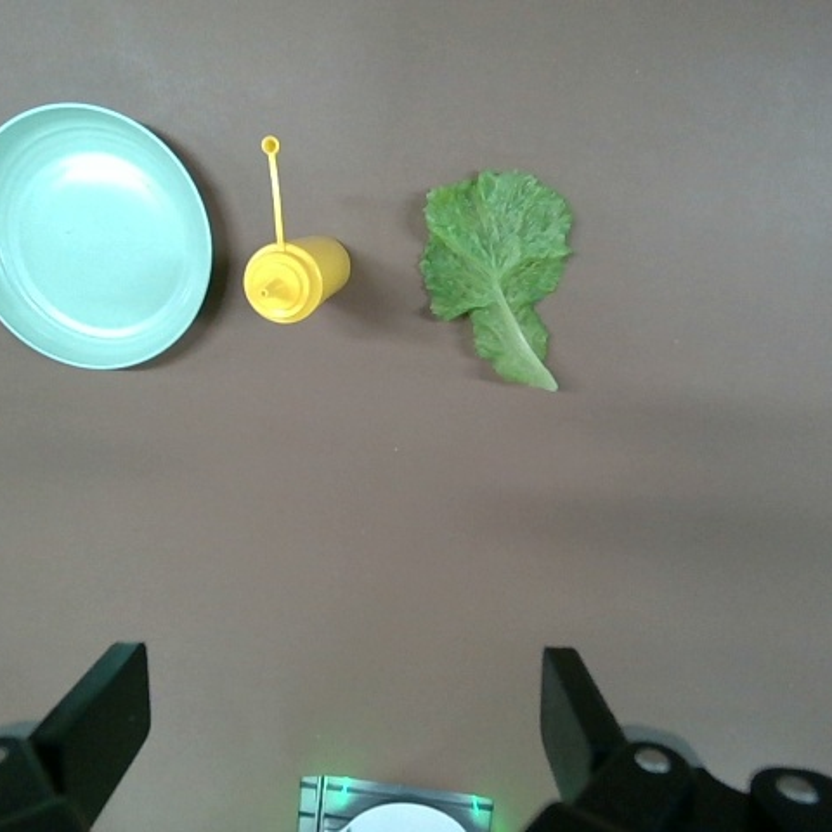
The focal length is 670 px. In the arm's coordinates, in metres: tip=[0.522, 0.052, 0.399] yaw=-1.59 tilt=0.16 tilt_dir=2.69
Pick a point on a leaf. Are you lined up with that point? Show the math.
Leaf: pixel (498, 252)
Spot straight below the gripper: (410, 366)
Offset right in the picture ≈ 0.066 m
Offset up in the picture ≈ 0.091 m
Picture right, in the arm's axes = (cos(yaw), sin(yaw)) = (cos(-1.59), sin(-1.59)) = (-0.019, -1.000)
Picture up, in the arm's axes = (-sin(yaw), cos(yaw)) = (1.000, -0.019)
Move = offset right × picture right + offset up × picture up = 0.066 × (-0.019, -1.000) + 0.091 × (1.000, -0.019) = (0.090, -0.068) m
Goal = tip + move = (0.522, 0.052) + (0.090, -0.068) = (0.612, -0.016) m
Length of the move = √(0.090² + (-0.068)²) = 0.113 m
Lined up (within 0.02 m)? 0.113 ≥ 0.02, so no
